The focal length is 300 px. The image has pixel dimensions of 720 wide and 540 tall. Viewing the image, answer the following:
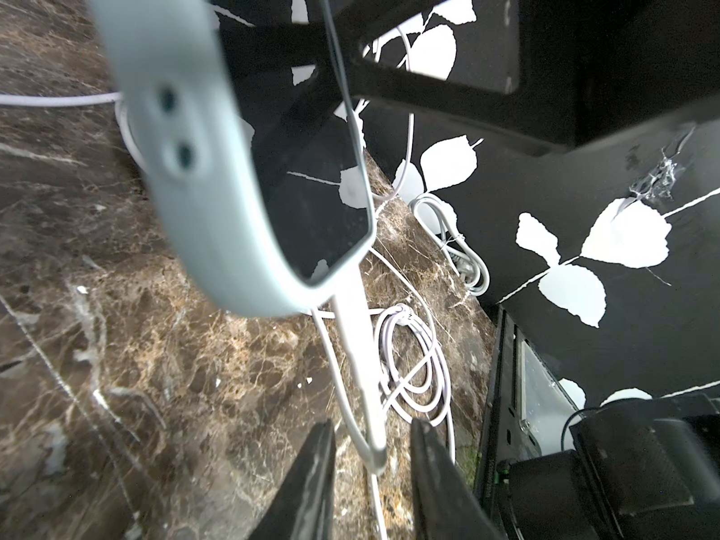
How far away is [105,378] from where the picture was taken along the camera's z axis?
129 millimetres

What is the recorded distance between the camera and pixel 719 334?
0.401 meters

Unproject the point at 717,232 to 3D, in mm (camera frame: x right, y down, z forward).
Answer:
(461, -45, 370)

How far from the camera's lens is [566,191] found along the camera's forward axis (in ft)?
1.413

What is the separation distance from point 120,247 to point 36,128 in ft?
0.234

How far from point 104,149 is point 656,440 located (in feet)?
1.121

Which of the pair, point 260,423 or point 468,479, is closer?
point 260,423

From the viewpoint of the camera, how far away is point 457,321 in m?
0.372

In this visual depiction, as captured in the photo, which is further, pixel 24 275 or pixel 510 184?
pixel 510 184

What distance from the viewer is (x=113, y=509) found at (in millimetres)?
112

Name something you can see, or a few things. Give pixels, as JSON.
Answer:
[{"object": "charging cable", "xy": [357, 374]}]

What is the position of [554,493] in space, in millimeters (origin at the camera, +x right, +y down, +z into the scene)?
(135, 145, 208)

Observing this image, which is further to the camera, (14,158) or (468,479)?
(468,479)

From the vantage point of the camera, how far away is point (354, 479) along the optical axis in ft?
0.584

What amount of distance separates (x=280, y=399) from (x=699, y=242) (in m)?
0.545

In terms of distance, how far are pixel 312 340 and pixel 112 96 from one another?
0.627ft

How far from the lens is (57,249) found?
5.49 inches

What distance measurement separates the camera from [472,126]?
0.078 metres
